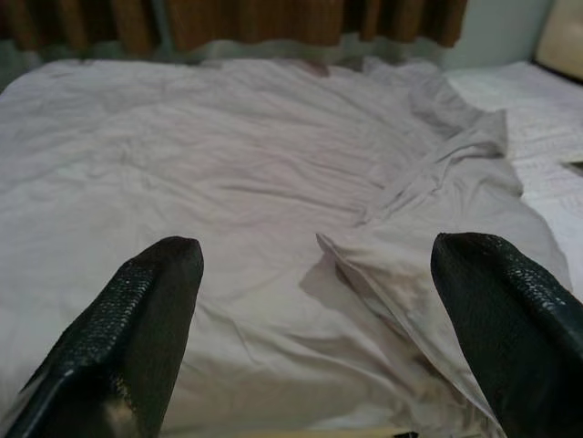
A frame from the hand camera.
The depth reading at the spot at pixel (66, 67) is 984 mm.
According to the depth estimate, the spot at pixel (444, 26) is 1103 mm from the camera.
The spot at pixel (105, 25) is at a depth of 970 mm.
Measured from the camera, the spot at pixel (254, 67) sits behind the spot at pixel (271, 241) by 546 mm.
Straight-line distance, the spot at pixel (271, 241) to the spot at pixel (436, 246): 432 mm.
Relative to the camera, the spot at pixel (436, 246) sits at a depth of 103 mm.
